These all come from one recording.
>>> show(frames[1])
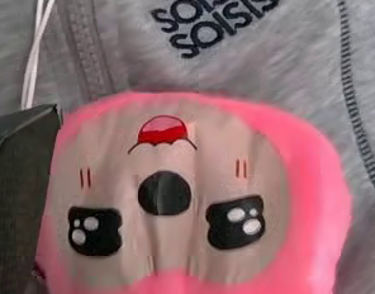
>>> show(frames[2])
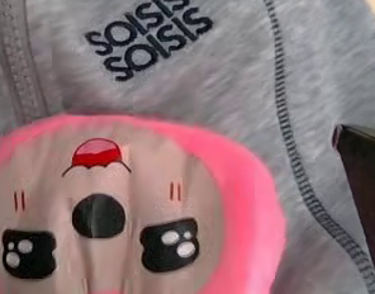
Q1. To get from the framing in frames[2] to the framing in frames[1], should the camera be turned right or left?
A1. left

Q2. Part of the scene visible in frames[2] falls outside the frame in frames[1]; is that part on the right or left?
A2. right

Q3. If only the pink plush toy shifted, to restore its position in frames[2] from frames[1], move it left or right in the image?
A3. left

